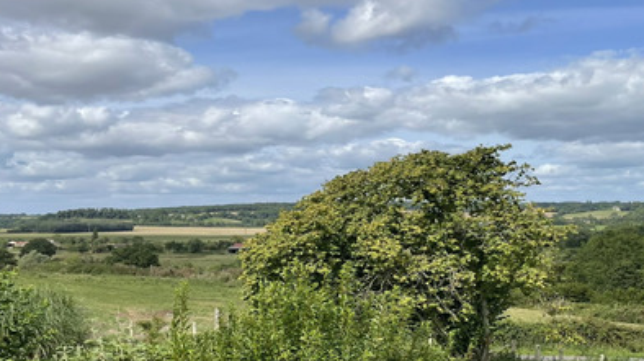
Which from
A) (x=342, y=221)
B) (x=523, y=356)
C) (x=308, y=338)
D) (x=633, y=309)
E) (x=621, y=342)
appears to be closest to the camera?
(x=308, y=338)

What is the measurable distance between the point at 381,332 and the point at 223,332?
1.53 metres

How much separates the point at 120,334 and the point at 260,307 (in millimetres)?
1640

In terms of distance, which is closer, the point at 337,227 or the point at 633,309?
the point at 337,227

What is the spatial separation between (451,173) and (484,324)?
162 inches

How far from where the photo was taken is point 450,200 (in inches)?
851

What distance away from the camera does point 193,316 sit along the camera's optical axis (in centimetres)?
3472

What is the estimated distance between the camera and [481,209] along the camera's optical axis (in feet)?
71.2

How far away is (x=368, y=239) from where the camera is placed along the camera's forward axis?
21.1m

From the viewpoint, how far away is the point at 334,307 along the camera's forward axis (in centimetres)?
814

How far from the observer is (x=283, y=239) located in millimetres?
22270

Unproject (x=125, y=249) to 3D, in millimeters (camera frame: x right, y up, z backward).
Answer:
(-18226, -6467, -77602)

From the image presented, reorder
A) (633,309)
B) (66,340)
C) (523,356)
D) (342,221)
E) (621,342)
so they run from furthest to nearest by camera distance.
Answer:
(633,309), (621,342), (523,356), (342,221), (66,340)

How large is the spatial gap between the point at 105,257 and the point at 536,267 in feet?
197

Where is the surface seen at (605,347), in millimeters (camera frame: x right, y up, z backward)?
(12782, -7506, -35544)

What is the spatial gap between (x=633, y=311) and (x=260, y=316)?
43.4 metres

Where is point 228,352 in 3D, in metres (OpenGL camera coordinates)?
(-0.86, -1.57, -7.49)

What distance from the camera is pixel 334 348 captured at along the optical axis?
25.0 feet

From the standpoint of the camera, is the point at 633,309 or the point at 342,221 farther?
the point at 633,309

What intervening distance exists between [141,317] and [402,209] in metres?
16.1

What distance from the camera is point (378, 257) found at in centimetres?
2037

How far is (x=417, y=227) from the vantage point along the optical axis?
20.8 metres
